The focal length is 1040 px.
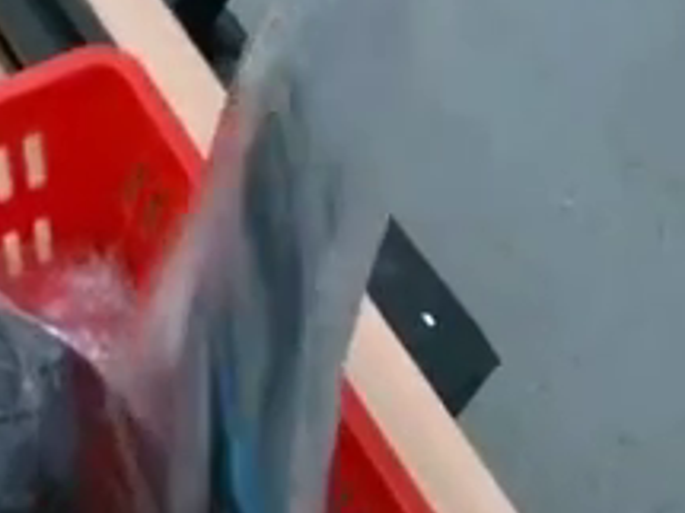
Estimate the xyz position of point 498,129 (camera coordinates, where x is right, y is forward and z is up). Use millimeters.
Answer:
(187, 1398, 156)

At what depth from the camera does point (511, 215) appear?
4.392 ft

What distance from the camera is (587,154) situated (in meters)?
1.417

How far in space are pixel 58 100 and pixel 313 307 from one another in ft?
0.347

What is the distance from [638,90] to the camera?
4.901 feet

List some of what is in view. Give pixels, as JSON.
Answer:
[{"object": "clear packet", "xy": [256, 253]}]

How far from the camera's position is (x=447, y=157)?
1.353 metres

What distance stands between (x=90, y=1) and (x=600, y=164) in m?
1.229

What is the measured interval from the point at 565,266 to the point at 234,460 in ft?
4.129

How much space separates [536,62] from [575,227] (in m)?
0.252

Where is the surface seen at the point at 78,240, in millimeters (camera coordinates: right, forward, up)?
(-55, 210, 4)

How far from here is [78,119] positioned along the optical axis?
189mm

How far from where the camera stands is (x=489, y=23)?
1.483 metres

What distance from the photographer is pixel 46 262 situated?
8.28 inches

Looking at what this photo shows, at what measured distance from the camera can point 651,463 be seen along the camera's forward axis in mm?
1223
